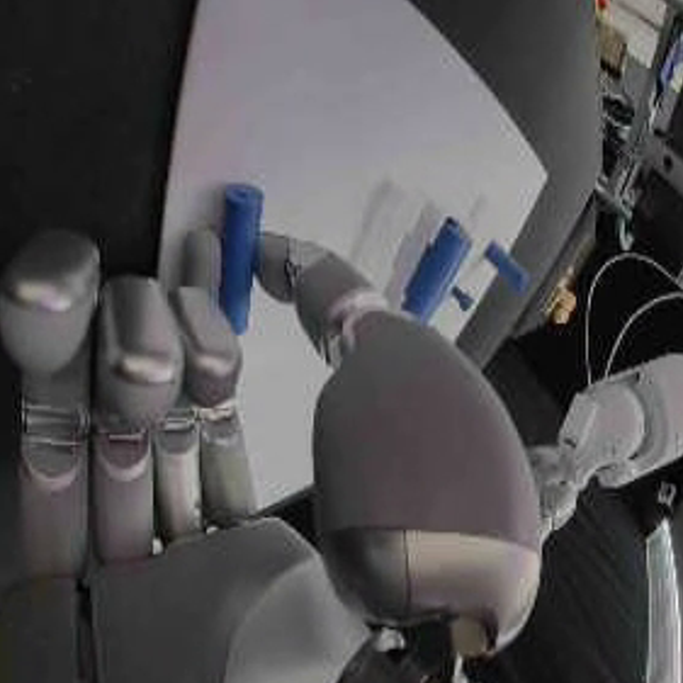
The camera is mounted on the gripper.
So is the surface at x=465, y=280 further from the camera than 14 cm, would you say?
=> Yep
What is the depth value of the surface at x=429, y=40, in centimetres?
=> 12.6 cm
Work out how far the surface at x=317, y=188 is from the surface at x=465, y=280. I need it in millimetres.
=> 211 mm
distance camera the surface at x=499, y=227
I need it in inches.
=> 11.7 in
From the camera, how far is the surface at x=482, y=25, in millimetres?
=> 144 mm
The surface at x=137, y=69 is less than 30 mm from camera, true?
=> Nope
